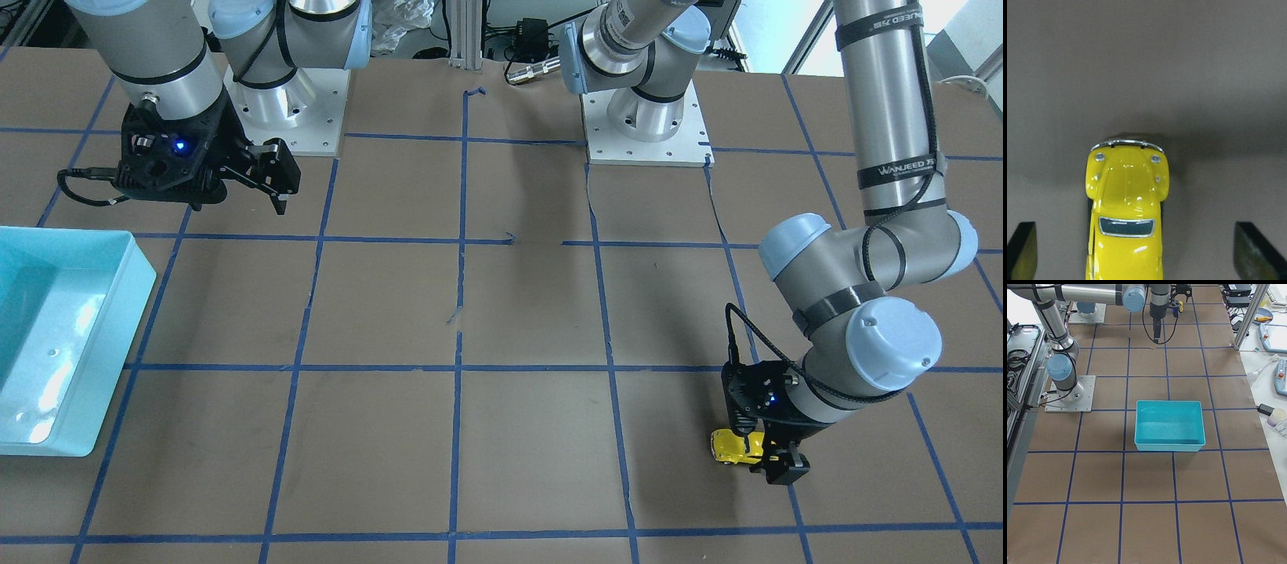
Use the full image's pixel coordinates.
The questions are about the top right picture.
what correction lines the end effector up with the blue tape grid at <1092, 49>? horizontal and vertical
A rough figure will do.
left by 22 mm / up by 91 mm
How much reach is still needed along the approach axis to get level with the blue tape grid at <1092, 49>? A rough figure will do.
about 42 mm
